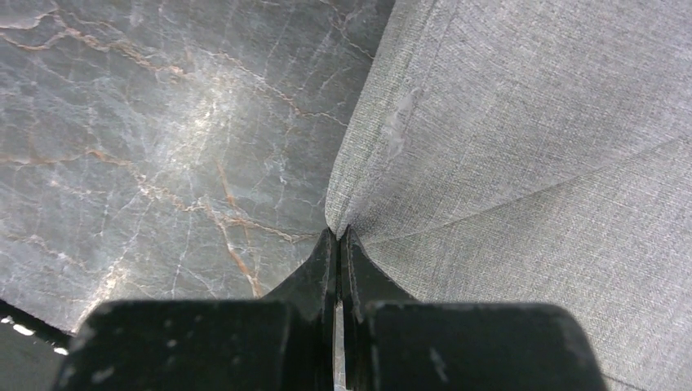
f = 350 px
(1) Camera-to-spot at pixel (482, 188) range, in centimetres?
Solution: 15
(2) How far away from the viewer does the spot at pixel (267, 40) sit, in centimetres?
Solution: 14
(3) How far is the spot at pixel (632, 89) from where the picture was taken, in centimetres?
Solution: 14
